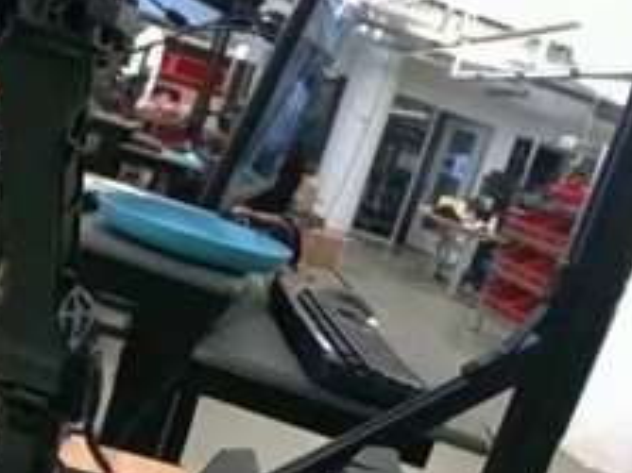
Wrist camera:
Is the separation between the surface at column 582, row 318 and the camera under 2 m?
yes

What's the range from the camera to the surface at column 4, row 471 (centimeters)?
72.0 cm, roughly.

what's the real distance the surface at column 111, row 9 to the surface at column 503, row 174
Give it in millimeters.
About 5612 mm apart.

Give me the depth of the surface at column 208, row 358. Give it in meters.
It's about 1.530 m away.

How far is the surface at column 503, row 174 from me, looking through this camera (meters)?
The camera is 5.930 m from the surface at column 503, row 174.

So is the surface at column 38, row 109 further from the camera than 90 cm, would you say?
no

